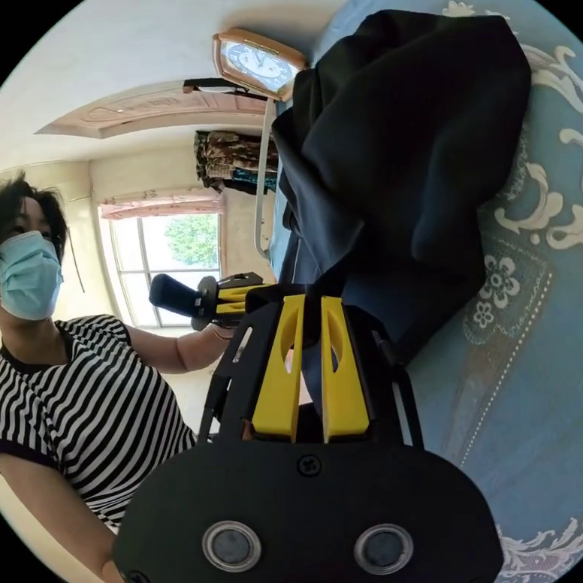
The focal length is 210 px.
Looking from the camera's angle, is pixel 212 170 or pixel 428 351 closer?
pixel 428 351

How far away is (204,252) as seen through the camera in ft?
10.40

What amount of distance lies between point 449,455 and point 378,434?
163 mm

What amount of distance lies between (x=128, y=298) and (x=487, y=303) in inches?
175.86

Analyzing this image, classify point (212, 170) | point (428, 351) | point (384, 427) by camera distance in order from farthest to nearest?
point (212, 170), point (428, 351), point (384, 427)

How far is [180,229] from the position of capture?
2904 mm

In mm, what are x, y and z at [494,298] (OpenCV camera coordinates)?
(138, 3, 102)

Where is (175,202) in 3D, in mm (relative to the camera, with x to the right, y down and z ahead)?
(-1588, -1211, 2513)

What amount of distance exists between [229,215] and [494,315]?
3.08 meters

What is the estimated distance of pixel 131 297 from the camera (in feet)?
10.88

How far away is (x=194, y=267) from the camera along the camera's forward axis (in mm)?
3272

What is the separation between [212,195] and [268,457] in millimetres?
3004

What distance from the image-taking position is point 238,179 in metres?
2.13

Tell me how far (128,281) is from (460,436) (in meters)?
4.31

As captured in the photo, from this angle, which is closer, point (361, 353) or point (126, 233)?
point (361, 353)

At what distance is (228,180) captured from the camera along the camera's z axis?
7.446 ft

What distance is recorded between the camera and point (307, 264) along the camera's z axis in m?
0.48

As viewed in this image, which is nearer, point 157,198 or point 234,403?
point 234,403

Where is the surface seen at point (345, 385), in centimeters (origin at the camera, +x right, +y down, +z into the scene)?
(1.9, 3.3, 6.9)

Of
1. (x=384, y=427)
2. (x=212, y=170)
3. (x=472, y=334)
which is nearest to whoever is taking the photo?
(x=384, y=427)

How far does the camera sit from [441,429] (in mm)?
134

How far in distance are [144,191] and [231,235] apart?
1.43 metres

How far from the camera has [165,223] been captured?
9.188ft
